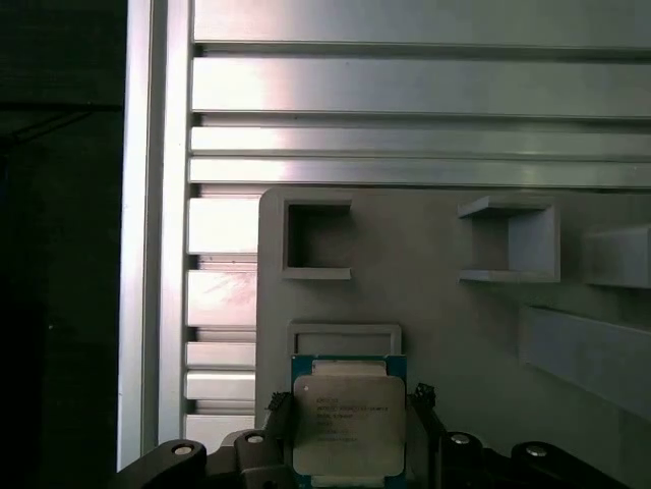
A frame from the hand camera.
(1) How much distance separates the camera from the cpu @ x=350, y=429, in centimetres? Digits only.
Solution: 15.3
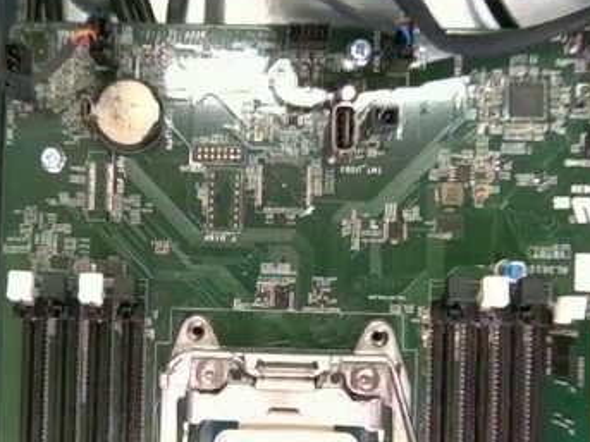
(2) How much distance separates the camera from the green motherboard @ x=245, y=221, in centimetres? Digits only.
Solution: 21.3
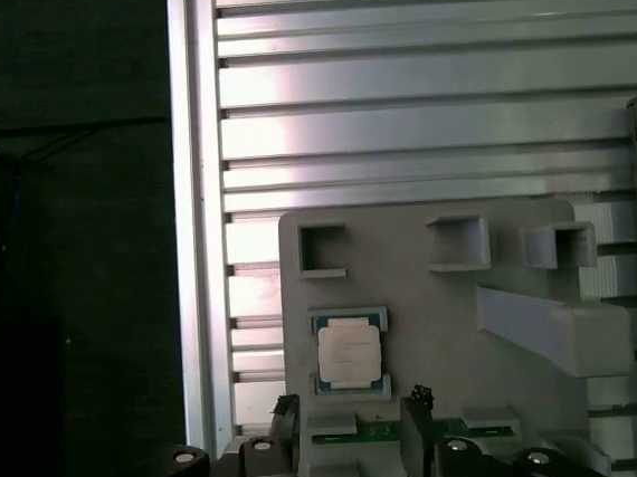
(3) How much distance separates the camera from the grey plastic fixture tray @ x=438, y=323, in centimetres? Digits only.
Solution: 32.0
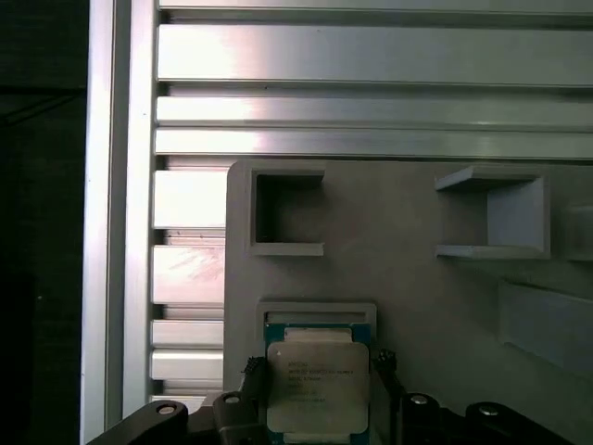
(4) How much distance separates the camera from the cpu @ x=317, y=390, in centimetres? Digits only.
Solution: 15.4
